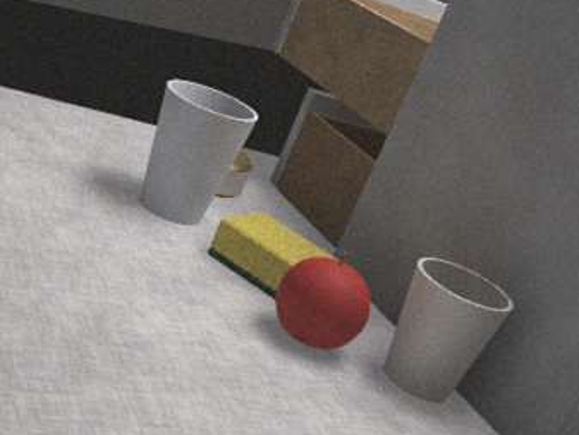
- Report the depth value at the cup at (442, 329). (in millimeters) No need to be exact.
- 675 millimeters.
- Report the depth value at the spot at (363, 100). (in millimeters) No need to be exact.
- 904 millimeters.
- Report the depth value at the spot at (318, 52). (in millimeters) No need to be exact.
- 977 millimeters.
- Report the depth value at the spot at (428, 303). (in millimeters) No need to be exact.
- 676 millimeters.
